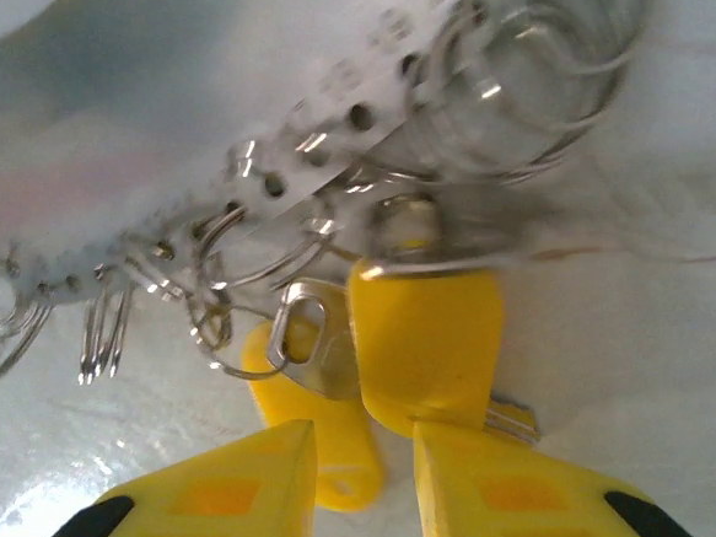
How do the point at <70, 325> and the point at <75, 446> compare, which is closer to the camera?
point at <70, 325>

Distance of the point at <156, 295> from the lens, in centimeters? Just the number.
10.4

What's the 3D distance the point at <75, 446> to the point at <70, 325>, in centimeters? Just the number.
4.5

Order the point at <564, 152> and the point at <280, 356> by distance to the camera: which is closest?
point at <564, 152>

From the camera, how far is the point at <270, 205>, in centimeters? Just the number.
8.4

So how far away from us is the point at <284, 418> in this picture, in centimeters? Just the number.
10.0

